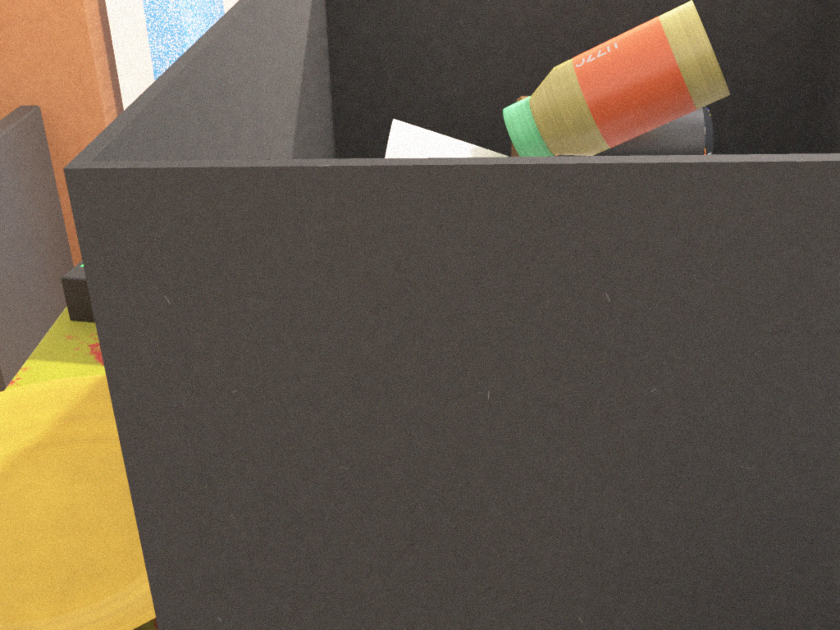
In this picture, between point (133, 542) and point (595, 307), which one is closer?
point (595, 307)

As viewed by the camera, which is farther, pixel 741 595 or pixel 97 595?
pixel 97 595

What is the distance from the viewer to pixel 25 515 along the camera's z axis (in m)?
0.424

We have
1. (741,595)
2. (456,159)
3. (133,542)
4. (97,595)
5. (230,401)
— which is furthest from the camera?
(133,542)

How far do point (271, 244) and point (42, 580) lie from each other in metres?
0.264

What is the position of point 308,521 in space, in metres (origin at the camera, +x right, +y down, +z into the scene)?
(-0.026, 0.049, 0.224)

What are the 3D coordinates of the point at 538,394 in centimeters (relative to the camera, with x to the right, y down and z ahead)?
(2.6, 1.7, 20.5)

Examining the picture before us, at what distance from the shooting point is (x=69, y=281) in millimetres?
579

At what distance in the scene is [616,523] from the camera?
22.2 cm

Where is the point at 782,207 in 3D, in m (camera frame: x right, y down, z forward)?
(0.070, -0.021, 0.184)

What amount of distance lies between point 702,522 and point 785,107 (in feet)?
1.385

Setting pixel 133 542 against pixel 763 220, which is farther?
pixel 133 542

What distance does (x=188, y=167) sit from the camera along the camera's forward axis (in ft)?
0.599

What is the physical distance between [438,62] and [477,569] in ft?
1.302

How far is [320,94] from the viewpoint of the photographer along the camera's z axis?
1.725 ft

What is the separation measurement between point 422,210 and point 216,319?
0.163 ft

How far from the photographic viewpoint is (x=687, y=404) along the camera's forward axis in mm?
206

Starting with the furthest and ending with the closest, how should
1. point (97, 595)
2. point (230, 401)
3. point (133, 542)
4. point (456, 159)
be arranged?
1. point (133, 542)
2. point (97, 595)
3. point (230, 401)
4. point (456, 159)

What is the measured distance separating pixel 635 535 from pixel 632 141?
1.010 feet

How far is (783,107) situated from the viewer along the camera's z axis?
1.881 feet

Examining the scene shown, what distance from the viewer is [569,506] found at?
220 mm

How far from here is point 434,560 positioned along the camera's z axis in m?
0.228
